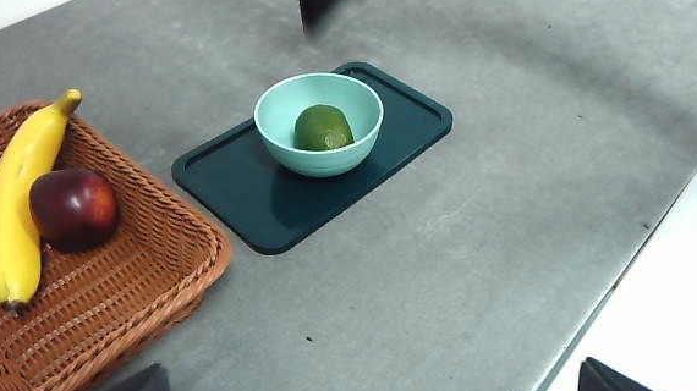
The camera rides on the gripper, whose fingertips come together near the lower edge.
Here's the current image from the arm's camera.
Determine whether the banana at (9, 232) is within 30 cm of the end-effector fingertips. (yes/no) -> No.
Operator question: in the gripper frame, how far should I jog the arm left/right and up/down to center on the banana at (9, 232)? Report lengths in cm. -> Left by 28.7 cm, then down by 7.5 cm.
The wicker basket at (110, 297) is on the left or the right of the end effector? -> Left.
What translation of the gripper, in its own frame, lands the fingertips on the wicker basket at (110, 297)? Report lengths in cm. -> Left by 21.3 cm, then down by 12.7 cm, then forward by 29.7 cm.
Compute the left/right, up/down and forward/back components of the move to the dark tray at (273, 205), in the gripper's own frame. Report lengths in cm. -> Left by 9.7 cm, then down by 7.9 cm, then forward by 39.2 cm.
